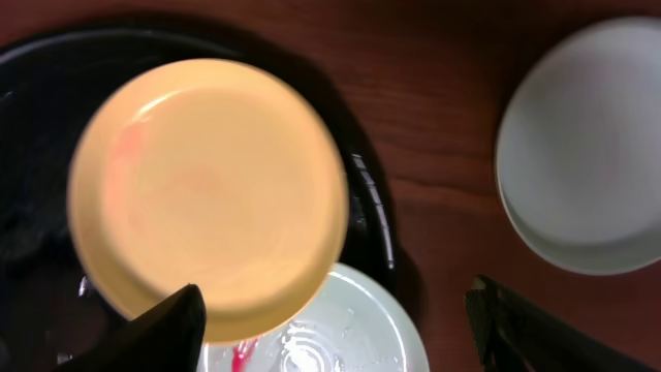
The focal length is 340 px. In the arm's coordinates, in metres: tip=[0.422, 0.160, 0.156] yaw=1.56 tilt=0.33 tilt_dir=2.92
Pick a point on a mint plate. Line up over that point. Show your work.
Mint plate: pixel (341, 331)
Going straight down, the gripper lands at: (313, 209)
Error right in the image ≈ 0.022 m
Error up in the image ≈ -0.102 m
Image right, in the arm's axes = (cos(yaw), sin(yaw)) = (cos(1.56), sin(1.56)) = (0.011, 1.000)
Image up, in the arm's axes = (-sin(yaw), cos(yaw)) = (-1.000, 0.011)
Move = error right × image right + error up × image up = 0.022 × (0.011, 1.000) + (-0.102) × (-1.000, 0.011) = (0.102, 0.021) m
New position = tip + move = (0.422, 0.160) + (0.102, 0.021) = (0.524, 0.181) m
Length of the move = √(0.102² + 0.021²) = 0.104 m
Lined up before moving (within 0.02 m)? 0.104 ≥ 0.02, so no
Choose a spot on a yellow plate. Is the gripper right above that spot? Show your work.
Yellow plate: pixel (208, 186)
Going straight down, the gripper lands at: (313, 209)
Error right in the image ≈ -0.078 m
Error up in the image ≈ 0.016 m
Image right, in the arm's axes = (cos(yaw), sin(yaw)) = (cos(1.56), sin(1.56)) = (0.011, 1.000)
Image up, in the arm's axes = (-sin(yaw), cos(yaw)) = (-1.000, 0.011)
Move = error right × image right + error up × image up = -0.078 × (0.011, 1.000) + 0.016 × (-1.000, 0.011) = (-0.017, -0.078) m
New position = tip + move = (0.422, 0.160) + (-0.017, -0.078) = (0.405, 0.082) m
Length of the move = √((-0.017)² + (-0.078)²) = 0.080 m
Lined up (within 0.02 m)? 0.080 ≥ 0.02, so no
